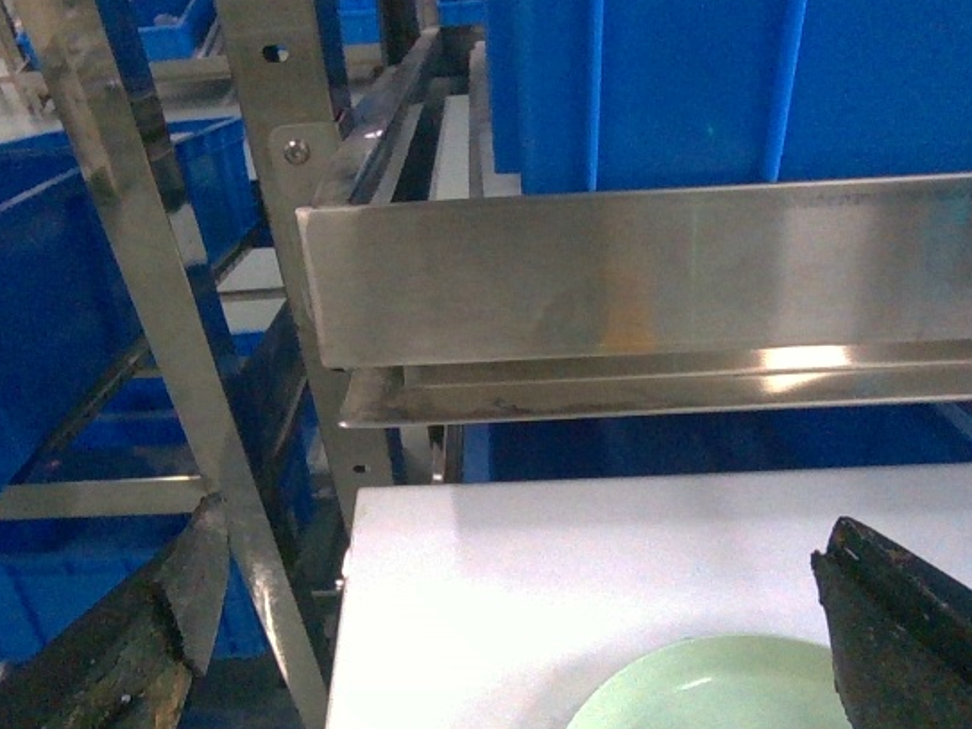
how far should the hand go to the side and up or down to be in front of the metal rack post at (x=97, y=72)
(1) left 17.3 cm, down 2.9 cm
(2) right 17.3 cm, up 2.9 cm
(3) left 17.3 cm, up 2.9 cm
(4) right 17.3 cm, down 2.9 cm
(3)
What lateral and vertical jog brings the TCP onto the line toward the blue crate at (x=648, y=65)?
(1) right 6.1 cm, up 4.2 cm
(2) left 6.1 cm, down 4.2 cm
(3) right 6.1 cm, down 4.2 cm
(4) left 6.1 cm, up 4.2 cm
(1)
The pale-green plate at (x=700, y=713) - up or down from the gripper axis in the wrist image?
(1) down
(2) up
(1)
